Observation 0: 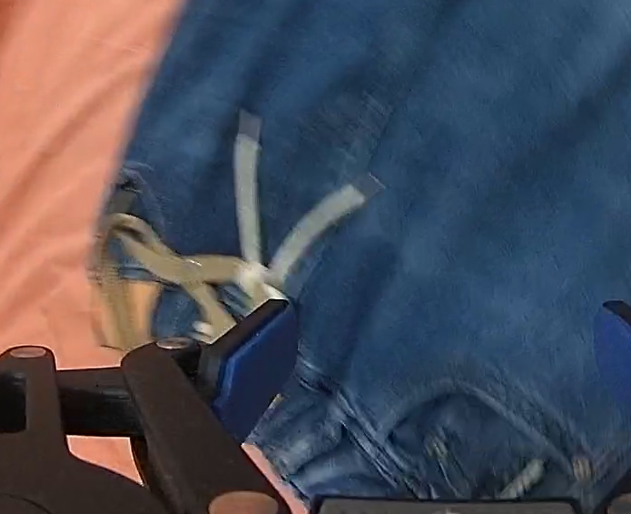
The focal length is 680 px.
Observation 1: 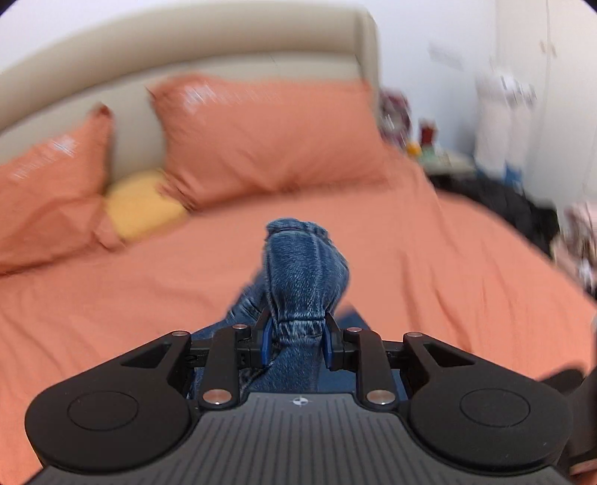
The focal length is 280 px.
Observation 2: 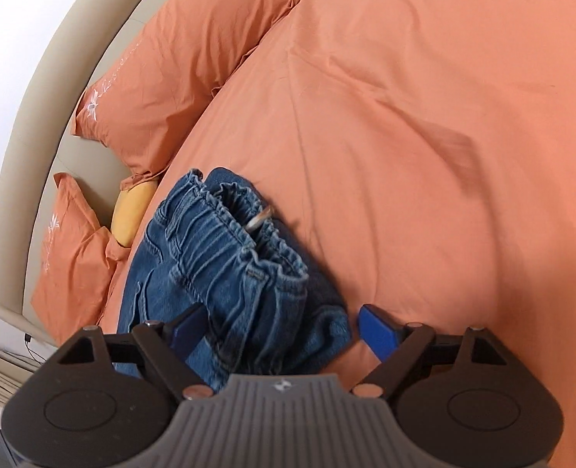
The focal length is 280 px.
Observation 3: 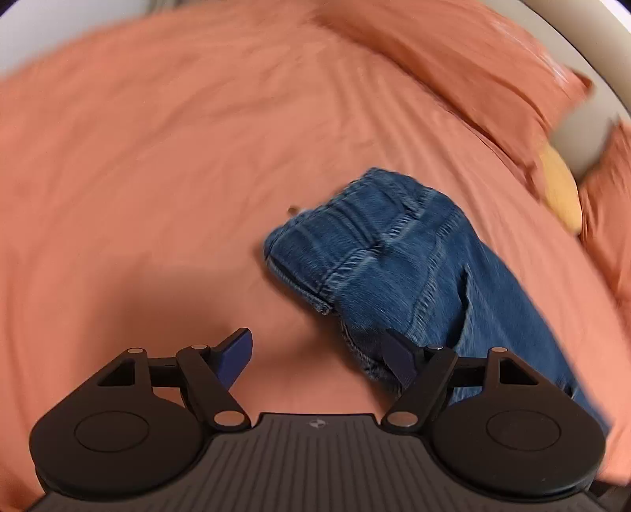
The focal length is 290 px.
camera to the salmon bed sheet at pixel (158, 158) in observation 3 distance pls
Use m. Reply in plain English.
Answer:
The distance from the camera to the salmon bed sheet at pixel (158, 158) in observation 3 is 0.211 m.
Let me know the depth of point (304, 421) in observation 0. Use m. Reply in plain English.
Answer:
The depth of point (304, 421) in observation 0 is 0.330 m.
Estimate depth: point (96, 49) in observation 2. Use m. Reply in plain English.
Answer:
The distance from the camera to point (96, 49) in observation 2 comes out to 0.643 m.
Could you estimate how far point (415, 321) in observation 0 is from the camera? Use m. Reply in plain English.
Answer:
The camera sees point (415, 321) in observation 0 at a depth of 0.303 m.
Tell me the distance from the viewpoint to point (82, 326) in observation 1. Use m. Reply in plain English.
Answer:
The depth at point (82, 326) in observation 1 is 0.365 m.
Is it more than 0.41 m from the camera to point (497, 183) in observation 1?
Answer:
yes
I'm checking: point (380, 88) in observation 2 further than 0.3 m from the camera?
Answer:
no
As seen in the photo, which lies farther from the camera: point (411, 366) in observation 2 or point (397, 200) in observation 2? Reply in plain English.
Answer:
Of point (411, 366) in observation 2 and point (397, 200) in observation 2, the camera is farther from point (397, 200) in observation 2.
